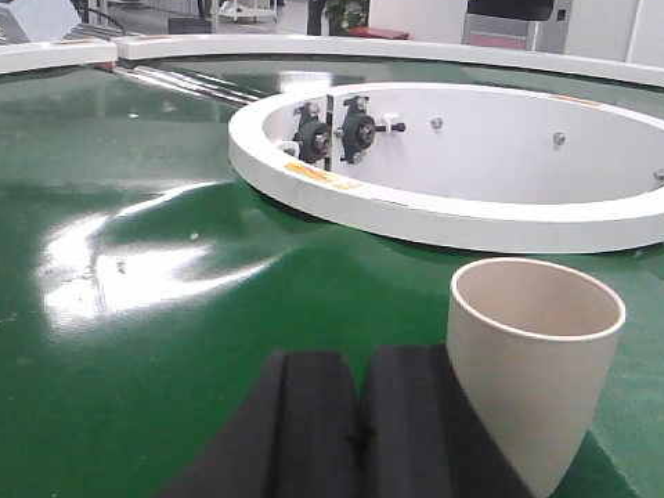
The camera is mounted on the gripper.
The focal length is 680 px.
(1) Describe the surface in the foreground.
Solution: It is a glossy, dark green surface that reflects light.
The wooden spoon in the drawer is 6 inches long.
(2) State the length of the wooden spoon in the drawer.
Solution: The wooden spoon is 6 inches long.
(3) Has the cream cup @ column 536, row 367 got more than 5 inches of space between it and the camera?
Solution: yes
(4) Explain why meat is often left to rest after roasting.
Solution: Resting lets the juices settle back into the meat, so fewer run out when it is sliced.
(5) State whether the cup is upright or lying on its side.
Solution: Upright
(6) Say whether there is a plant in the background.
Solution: Yes, there is some green foliage in the background.
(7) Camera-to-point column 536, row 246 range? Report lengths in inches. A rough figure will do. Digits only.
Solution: 23
